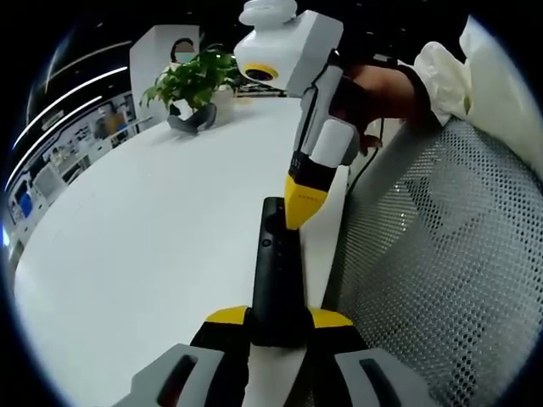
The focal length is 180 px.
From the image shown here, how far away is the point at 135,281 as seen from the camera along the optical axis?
0.134 m

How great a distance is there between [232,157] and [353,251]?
0.899 ft

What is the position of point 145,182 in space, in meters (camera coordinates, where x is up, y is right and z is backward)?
(0.069, -0.268, -0.278)

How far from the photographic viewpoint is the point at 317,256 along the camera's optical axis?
6.43 inches

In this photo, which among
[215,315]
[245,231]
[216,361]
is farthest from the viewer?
[245,231]

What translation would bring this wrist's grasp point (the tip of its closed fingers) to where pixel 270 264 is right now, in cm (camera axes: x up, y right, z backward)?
(1.7, -0.5, -0.2)

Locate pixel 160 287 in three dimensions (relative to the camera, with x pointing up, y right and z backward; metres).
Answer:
(-0.068, -0.115, -0.135)

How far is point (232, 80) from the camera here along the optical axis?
510mm

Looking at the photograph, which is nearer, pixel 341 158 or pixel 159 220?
pixel 341 158

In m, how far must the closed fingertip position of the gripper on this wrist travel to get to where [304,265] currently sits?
0.041

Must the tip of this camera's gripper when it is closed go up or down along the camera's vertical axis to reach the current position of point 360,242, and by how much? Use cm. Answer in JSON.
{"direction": "up", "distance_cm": 2.6}

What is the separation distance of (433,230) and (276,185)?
0.669 feet

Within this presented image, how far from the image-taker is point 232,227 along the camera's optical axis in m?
0.193

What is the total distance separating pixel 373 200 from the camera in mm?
170

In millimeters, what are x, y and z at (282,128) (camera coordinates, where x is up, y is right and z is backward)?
(254, 8, -468)

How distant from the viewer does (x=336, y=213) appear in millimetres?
207

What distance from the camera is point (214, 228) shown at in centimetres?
19.2

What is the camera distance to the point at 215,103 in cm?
49.9

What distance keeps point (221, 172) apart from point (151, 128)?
0.911m

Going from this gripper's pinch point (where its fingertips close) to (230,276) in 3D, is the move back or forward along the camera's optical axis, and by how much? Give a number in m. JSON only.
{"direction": "forward", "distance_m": 0.025}

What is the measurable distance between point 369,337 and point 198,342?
4.41 inches

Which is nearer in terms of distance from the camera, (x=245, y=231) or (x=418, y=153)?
(x=418, y=153)

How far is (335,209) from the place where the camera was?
0.212m

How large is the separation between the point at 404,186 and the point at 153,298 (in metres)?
0.255

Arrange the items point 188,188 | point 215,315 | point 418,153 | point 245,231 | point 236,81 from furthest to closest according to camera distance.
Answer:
point 236,81
point 188,188
point 245,231
point 418,153
point 215,315

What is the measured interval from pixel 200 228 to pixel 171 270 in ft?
0.200
